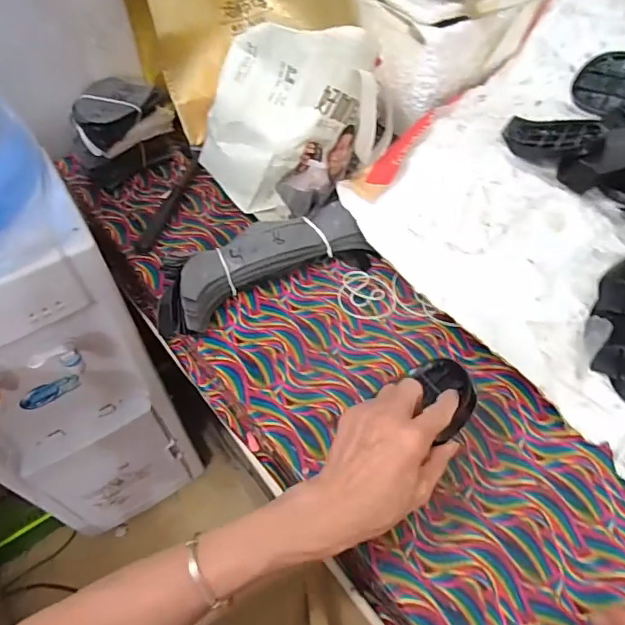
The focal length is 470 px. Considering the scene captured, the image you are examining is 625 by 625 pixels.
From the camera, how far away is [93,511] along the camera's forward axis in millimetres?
946

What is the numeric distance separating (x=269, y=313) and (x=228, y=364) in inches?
3.45

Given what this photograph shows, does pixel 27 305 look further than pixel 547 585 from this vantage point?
Yes

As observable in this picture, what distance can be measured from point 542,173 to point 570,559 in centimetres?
46.7

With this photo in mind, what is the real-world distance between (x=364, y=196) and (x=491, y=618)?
1.582 ft

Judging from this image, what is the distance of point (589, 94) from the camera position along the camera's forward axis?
72.2 cm

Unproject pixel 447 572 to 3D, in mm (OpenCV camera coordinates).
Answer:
(119, 228, 415)

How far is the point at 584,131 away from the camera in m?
0.646

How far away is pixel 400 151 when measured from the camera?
0.672m

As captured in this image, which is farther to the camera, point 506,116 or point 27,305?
point 506,116

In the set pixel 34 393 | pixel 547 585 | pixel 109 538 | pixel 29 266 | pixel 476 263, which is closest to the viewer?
pixel 547 585

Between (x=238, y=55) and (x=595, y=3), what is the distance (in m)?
0.545

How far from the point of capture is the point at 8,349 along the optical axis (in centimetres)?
56.7

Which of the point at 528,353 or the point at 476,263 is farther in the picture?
the point at 476,263

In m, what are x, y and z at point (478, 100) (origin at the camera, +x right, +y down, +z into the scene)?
(0.263, -0.336, 0.749)

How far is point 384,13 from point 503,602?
0.770 m

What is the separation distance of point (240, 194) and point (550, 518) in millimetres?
536

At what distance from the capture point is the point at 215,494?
1.100 meters

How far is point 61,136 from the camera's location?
812 mm

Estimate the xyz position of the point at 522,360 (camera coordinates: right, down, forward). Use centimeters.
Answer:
(23.8, 5.4, 53.6)

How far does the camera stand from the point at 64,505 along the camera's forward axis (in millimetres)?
885

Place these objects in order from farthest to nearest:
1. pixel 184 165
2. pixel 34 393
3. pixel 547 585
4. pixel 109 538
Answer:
1. pixel 109 538
2. pixel 184 165
3. pixel 34 393
4. pixel 547 585

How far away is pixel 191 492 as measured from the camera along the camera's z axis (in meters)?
1.102
